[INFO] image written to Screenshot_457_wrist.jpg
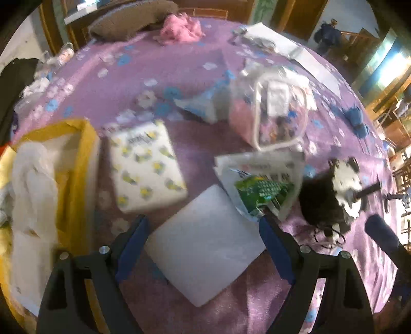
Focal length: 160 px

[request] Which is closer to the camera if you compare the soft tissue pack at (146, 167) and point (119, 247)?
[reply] point (119, 247)
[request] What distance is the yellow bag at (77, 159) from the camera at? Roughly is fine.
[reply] 9 centimeters
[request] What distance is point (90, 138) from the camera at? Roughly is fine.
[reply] 11 centimeters
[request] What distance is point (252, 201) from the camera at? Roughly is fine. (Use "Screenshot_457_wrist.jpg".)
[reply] 12 centimeters
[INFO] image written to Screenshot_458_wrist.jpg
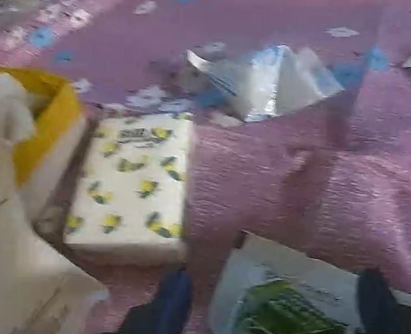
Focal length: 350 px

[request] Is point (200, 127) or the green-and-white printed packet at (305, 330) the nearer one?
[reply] the green-and-white printed packet at (305, 330)
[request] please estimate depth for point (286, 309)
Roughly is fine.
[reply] 11 centimeters
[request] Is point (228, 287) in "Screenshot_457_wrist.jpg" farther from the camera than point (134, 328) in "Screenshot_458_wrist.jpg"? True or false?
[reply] true
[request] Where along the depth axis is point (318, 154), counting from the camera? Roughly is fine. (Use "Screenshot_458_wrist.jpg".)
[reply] 17 centimeters
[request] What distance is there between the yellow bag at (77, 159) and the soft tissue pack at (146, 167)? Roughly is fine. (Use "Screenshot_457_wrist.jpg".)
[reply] 6 centimeters
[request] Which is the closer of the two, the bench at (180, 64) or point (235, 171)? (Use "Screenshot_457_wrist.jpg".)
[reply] point (235, 171)
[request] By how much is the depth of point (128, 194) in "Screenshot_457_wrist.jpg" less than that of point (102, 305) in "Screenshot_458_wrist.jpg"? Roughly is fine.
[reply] 4 centimeters
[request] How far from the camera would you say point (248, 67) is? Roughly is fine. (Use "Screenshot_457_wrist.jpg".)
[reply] 22 centimeters
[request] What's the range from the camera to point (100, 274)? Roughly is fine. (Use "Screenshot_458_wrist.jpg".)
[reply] 15 centimeters
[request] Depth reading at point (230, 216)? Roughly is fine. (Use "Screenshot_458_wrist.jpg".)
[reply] 16 centimeters
